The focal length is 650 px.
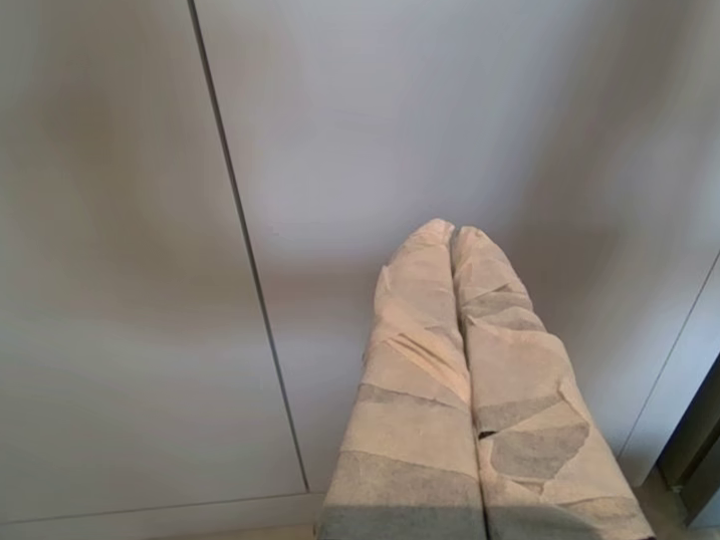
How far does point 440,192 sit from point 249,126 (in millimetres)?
168

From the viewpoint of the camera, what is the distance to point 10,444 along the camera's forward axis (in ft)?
2.50

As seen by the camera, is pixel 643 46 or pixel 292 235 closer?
pixel 643 46

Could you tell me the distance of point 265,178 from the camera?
1.721ft

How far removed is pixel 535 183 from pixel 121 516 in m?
0.76

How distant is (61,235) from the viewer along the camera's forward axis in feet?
1.78

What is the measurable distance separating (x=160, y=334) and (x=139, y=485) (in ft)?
1.10

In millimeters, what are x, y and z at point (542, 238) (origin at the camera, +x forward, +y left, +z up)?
(609, -168, 30)

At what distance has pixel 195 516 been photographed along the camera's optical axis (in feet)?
3.22

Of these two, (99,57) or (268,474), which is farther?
(268,474)

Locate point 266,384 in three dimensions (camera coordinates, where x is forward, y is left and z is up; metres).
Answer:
(0.737, 0.106, -0.128)

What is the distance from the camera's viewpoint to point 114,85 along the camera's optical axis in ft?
1.48

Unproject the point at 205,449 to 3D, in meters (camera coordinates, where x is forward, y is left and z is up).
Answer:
(0.829, 0.196, -0.225)

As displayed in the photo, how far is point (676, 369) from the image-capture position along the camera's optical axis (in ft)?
2.65

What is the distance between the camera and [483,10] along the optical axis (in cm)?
44.2

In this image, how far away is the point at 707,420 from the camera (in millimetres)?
880

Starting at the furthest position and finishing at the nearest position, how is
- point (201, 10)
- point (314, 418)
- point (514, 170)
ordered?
point (314, 418), point (514, 170), point (201, 10)

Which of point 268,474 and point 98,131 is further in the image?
point 268,474

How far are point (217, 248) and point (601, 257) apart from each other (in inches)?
14.42

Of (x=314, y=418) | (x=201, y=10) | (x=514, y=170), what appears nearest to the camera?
(x=201, y=10)

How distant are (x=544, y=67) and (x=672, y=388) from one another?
546 mm

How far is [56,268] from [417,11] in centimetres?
36.5

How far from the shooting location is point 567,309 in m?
0.69
